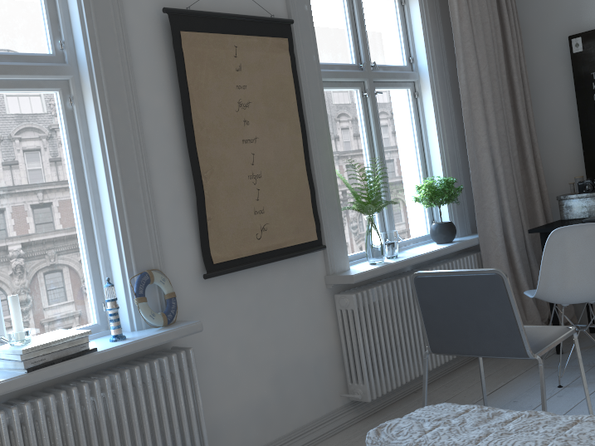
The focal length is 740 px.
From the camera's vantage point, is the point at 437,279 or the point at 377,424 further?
the point at 377,424

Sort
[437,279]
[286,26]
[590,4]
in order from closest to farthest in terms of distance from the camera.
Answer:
[437,279]
[286,26]
[590,4]

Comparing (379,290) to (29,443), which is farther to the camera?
(379,290)

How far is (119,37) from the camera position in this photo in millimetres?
2874

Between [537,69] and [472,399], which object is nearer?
[472,399]

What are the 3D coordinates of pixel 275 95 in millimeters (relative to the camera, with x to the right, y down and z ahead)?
(-106, -601, 3468)

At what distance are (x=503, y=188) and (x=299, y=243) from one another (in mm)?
1624

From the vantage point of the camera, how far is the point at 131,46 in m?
2.94

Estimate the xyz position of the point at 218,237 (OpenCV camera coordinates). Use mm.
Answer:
(-340, 64, 3157)

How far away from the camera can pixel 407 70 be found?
15.0ft

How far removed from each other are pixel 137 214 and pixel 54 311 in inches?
19.0

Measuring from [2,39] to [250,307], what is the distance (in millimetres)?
1500

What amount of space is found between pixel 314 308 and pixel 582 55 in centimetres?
255

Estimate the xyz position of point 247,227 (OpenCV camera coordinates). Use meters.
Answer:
(-0.22, 0.02, 3.28)

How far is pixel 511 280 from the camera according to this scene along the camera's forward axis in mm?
4533

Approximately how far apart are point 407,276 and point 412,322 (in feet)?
0.83

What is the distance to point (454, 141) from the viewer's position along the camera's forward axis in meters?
4.67

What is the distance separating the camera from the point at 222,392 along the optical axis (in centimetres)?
314

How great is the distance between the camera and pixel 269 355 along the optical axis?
336 centimetres

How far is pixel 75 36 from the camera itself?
281 centimetres

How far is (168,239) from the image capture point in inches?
118

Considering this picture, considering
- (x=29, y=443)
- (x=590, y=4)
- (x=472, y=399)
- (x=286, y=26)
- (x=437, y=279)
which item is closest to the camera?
(x=29, y=443)

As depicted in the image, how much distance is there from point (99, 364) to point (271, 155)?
1.34 meters
